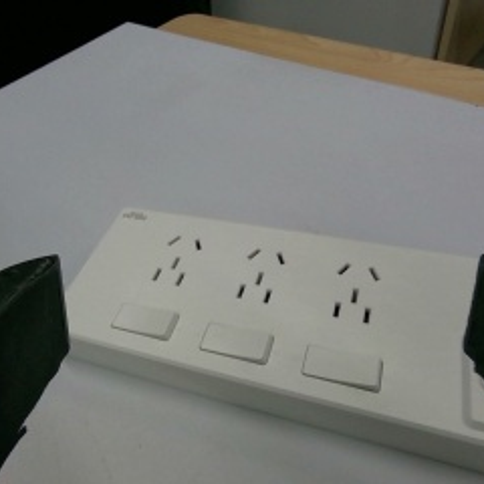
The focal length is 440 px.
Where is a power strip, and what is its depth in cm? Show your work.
Location: (301, 325)
Endpoints: (305, 422), (355, 242)
Size in pixels = √((355 − 305)² + (422 − 242)²) = 187 px
Real size ≈ 8.7 cm
Depth = focal length × real size ÷ size in pixels = 440 × 8.7 ÷ 187 = 20.5 cm
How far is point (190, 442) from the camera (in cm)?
18.4
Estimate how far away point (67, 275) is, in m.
0.26
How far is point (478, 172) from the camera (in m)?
0.27
